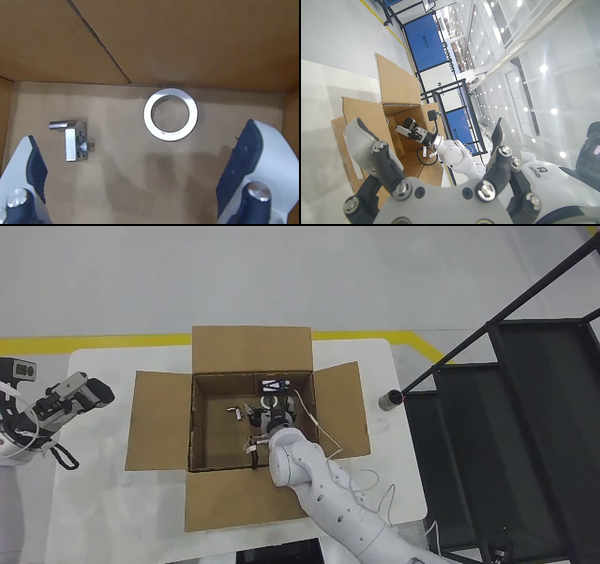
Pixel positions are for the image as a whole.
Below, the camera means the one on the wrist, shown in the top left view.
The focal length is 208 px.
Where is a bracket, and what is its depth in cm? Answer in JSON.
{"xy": [71, 141], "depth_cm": 20.0}
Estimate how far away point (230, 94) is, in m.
0.20
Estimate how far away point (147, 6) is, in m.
0.09
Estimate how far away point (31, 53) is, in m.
0.16
